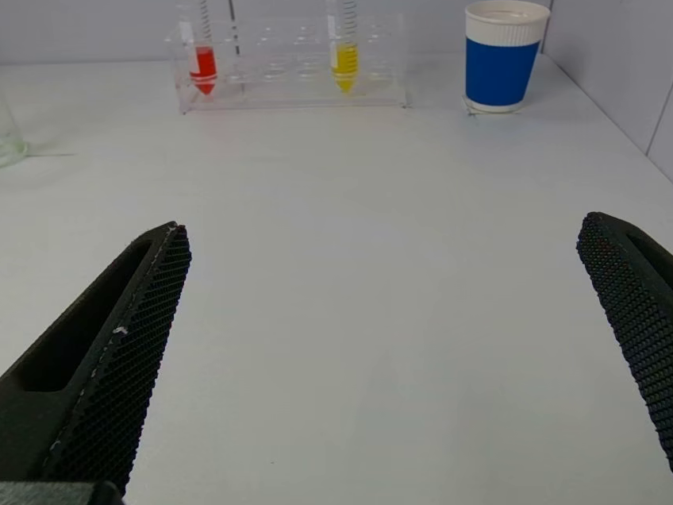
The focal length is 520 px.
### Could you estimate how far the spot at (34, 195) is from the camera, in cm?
42.4 cm

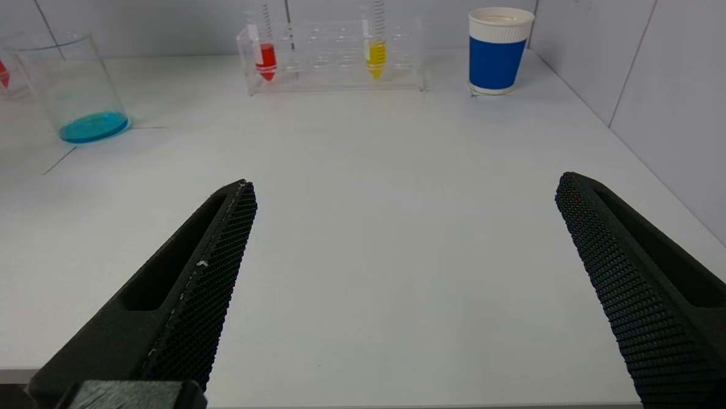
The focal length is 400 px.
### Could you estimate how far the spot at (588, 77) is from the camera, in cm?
47.6 cm

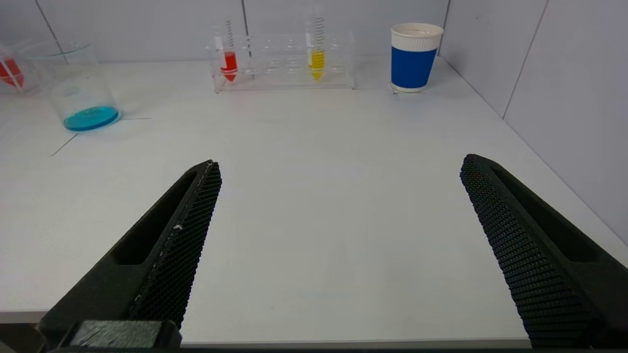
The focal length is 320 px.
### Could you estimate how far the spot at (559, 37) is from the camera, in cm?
33.8 cm

